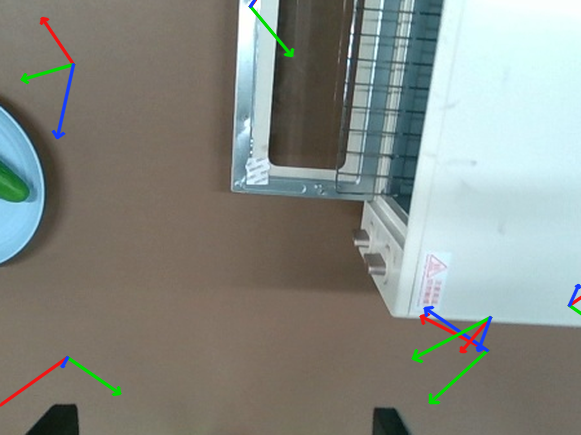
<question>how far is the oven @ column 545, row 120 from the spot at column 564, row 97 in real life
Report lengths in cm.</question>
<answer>2.1 centimeters</answer>
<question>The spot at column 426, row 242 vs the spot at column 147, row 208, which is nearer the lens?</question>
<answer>the spot at column 426, row 242</answer>
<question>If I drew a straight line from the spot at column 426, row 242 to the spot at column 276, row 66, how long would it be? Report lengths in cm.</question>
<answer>27.5 centimeters</answer>
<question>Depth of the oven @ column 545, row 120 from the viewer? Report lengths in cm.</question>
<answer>39.3 centimeters</answer>
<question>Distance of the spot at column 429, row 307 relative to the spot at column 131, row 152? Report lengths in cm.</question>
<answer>37.5 centimeters</answer>
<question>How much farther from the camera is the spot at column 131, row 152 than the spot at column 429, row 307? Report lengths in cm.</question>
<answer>14.5 centimeters</answer>
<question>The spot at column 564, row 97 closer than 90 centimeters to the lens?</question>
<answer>yes</answer>
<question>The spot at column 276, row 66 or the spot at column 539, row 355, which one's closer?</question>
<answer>the spot at column 276, row 66</answer>
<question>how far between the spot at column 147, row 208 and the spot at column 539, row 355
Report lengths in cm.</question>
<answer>57.5 centimeters</answer>
